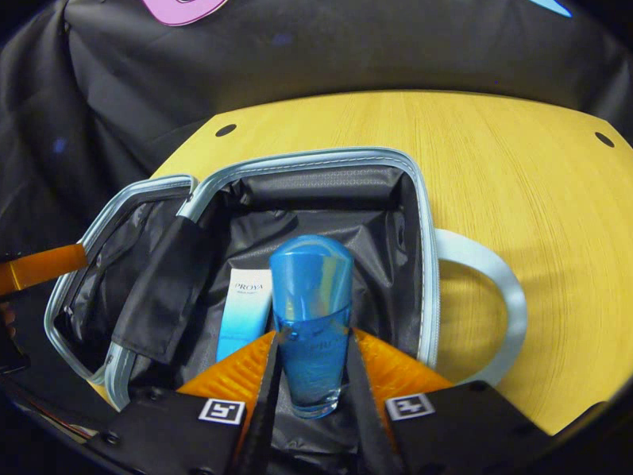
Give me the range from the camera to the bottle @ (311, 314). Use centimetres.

11.3 centimetres

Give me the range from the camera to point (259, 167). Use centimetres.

25.7 centimetres

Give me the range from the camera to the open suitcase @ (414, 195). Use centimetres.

19.3 centimetres

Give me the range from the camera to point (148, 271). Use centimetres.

19.7 centimetres

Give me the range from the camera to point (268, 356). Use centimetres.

11.2 centimetres

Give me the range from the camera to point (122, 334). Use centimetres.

15.6 centimetres

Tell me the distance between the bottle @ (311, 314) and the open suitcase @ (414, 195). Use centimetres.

13.9 centimetres

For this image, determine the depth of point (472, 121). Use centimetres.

34.6 centimetres

